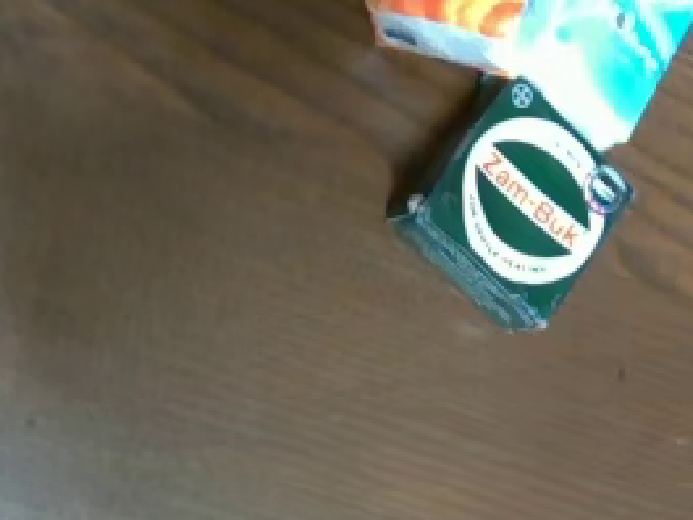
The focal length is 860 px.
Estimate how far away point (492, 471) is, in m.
0.310
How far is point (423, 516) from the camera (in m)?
0.303
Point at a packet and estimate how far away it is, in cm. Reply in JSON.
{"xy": [510, 219], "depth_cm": 28.5}
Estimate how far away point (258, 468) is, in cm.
28.7
